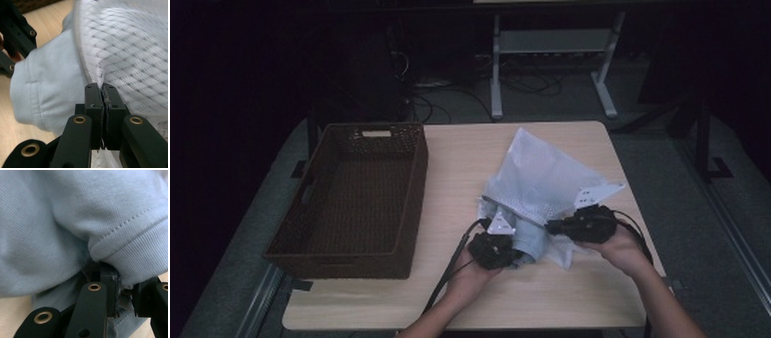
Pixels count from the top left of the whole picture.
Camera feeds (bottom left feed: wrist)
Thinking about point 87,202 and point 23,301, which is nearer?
point 87,202

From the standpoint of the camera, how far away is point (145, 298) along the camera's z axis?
0.071 metres

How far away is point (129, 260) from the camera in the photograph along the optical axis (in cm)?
6.8

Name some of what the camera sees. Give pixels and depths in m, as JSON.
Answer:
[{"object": "stitched cuff", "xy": [156, 246], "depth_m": 0.062}, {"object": "blue cloth", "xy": [65, 222], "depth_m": 0.080}]

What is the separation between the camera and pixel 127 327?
88mm

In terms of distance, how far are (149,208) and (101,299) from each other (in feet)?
0.145

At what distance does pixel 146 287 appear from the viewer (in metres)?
0.071

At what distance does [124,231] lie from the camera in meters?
0.064

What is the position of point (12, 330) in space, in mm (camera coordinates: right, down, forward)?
(-47, 52, 110)

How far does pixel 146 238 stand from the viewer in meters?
0.062

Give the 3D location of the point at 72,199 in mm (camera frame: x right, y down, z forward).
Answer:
(-5, -26, 73)

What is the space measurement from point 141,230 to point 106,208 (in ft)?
0.060

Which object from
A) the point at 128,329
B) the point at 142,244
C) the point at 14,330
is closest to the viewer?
the point at 142,244

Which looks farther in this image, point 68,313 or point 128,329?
point 128,329

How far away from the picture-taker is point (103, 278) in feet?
0.246

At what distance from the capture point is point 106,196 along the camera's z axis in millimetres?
67

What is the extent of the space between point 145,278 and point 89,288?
0.089 ft

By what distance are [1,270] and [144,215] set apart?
0.072 metres
